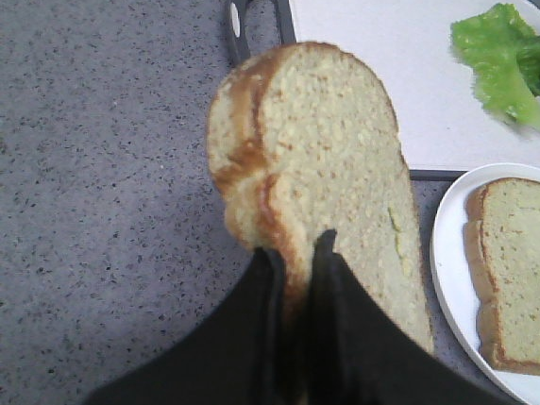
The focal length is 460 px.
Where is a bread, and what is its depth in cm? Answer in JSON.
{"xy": [533, 246], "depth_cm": 33.0}
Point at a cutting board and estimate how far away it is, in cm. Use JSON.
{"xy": [391, 20], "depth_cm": 44.4}
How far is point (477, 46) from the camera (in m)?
0.44
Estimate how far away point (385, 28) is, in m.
0.43
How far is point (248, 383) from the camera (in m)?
0.06
